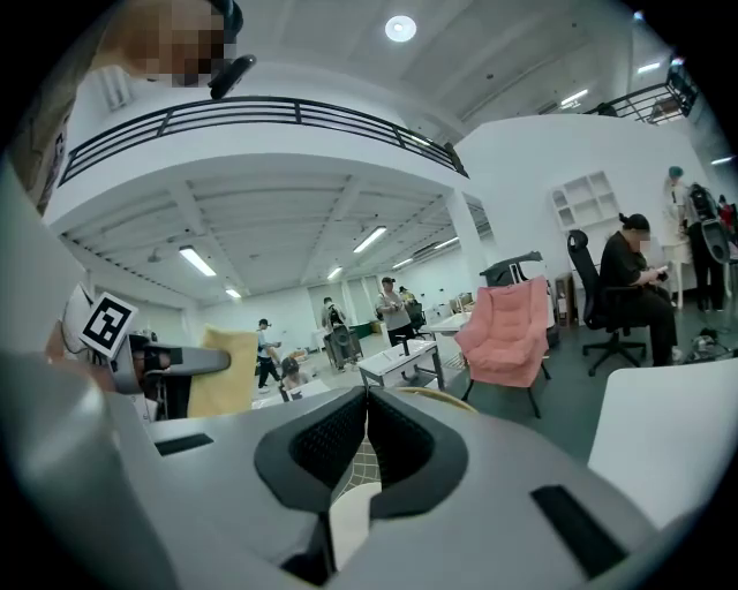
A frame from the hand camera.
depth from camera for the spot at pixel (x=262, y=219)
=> It's 2.22 m away.
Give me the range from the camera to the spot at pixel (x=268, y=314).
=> Roughly 5.07 m from the viewpoint.
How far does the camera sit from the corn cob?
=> I'd need a view that shows the corn cob, and this one doesn't.
